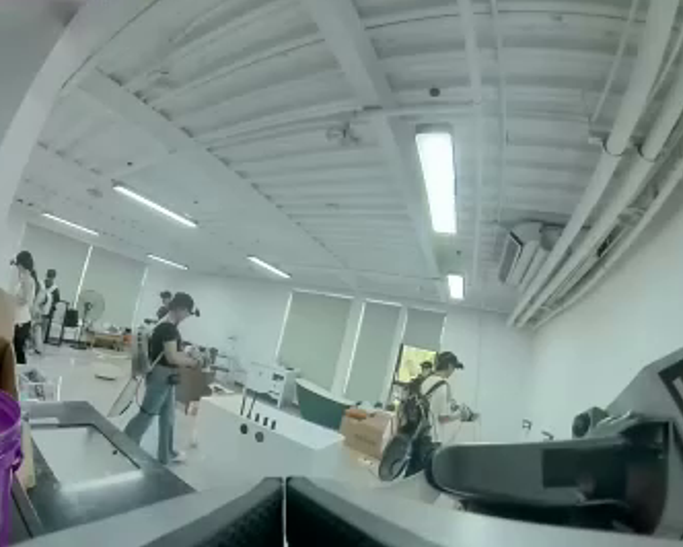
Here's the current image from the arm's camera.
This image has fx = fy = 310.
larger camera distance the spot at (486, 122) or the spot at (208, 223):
the spot at (208, 223)
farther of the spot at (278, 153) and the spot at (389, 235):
the spot at (389, 235)
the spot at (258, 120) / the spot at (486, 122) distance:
5 feet
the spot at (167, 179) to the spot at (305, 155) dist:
6 feet
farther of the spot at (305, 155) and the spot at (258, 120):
the spot at (305, 155)
